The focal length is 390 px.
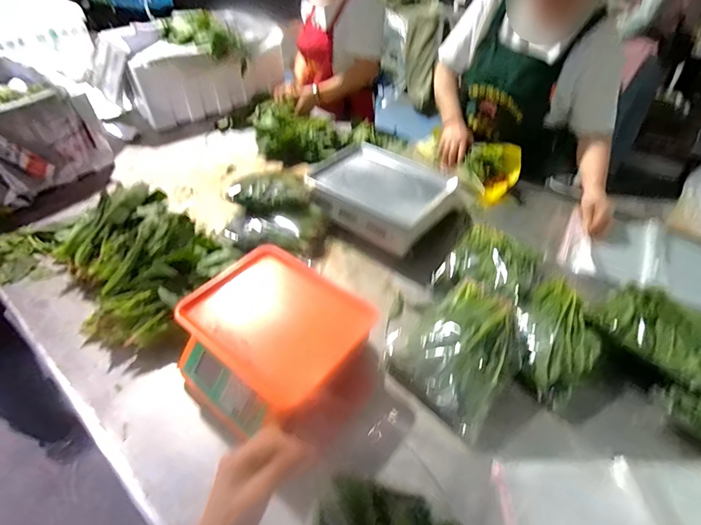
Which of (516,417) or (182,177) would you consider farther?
(182,177)

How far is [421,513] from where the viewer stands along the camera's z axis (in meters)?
0.384

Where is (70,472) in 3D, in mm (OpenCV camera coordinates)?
(-978, 733, 1369)

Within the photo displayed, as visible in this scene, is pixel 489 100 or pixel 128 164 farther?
pixel 128 164

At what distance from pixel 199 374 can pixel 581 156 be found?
111.9cm

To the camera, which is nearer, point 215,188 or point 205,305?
point 205,305

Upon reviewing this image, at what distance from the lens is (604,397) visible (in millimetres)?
677

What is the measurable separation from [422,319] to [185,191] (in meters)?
0.854

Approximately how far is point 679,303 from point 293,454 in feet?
2.595

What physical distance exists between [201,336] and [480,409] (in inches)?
19.46

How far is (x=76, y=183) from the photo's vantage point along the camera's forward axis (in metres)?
1.234

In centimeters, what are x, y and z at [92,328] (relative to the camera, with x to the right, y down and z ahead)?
(-53.0, 13.5, 80.5)

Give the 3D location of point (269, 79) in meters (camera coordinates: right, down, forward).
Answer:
(-0.347, -0.785, 1.676)

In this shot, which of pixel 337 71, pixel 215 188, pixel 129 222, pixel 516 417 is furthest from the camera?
pixel 337 71

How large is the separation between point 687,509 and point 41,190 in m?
1.654

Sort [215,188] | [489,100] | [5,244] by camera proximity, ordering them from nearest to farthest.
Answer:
[5,244] → [489,100] → [215,188]

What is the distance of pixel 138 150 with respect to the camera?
143.4cm

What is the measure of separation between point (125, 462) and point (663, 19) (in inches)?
113.28

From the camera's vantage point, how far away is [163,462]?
25.56 inches

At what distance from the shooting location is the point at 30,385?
122.3 centimetres

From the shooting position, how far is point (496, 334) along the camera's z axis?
692mm

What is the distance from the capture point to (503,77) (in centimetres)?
111.9

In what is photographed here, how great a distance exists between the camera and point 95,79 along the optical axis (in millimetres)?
1555
